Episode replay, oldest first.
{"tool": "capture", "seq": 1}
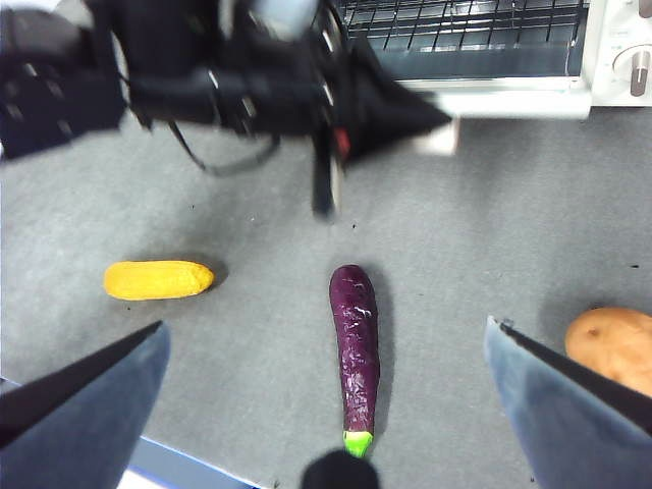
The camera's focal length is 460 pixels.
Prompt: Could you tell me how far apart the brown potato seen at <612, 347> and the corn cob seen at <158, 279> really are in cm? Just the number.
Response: 40.9

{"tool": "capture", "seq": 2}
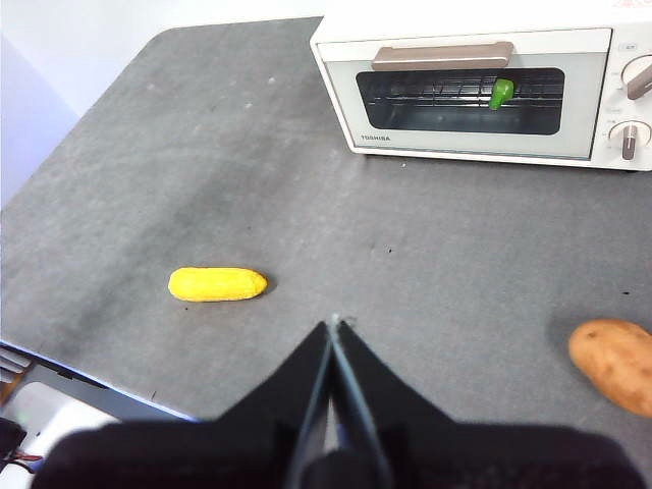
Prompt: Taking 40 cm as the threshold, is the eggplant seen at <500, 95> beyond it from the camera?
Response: yes

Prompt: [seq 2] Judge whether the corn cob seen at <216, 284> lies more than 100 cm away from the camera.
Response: no

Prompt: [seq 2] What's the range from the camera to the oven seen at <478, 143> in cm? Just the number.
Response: 54.8

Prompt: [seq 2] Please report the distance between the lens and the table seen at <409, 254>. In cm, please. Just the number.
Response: 54.8

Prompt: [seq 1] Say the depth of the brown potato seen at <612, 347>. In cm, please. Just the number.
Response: 30.3

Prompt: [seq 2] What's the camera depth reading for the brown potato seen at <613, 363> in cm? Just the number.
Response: 37.2

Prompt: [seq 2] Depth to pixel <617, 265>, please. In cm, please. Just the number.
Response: 46.8

